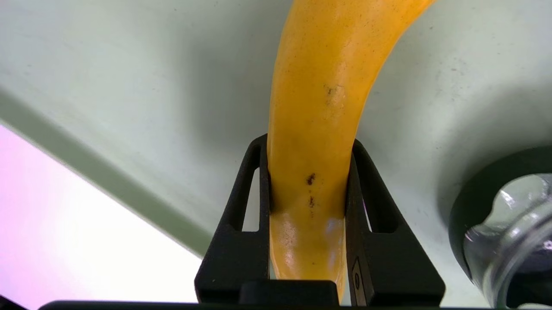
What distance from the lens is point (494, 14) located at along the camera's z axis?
0.110m

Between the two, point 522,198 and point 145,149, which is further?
point 145,149

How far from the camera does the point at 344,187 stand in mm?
119

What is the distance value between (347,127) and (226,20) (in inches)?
2.66

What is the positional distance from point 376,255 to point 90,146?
14.3 centimetres

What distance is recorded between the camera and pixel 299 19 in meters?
0.093

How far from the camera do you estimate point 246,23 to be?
0.117 m

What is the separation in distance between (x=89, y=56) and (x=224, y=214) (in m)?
0.096

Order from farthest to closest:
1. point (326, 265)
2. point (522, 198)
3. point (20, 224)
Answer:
point (20, 224) > point (326, 265) > point (522, 198)

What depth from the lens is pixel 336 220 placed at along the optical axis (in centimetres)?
12.2

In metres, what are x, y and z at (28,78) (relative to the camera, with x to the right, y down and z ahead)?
(-0.118, -0.037, 0.130)

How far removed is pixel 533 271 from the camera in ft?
0.310

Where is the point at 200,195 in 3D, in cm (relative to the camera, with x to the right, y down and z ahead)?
(-4.2, 2.1, 15.0)

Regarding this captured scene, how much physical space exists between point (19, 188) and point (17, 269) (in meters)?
0.066

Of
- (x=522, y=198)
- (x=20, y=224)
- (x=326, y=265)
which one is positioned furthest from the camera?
(x=20, y=224)

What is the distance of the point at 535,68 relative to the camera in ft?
0.384

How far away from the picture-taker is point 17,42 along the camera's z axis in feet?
0.409

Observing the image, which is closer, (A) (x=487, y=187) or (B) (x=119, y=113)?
(A) (x=487, y=187)

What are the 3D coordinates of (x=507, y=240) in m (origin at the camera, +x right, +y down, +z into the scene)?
(0.080, 0.030, 0.097)

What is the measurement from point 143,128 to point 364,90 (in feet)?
0.343

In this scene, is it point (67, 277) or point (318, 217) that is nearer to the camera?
point (318, 217)

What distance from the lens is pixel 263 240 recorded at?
92 millimetres

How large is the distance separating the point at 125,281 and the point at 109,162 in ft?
0.286
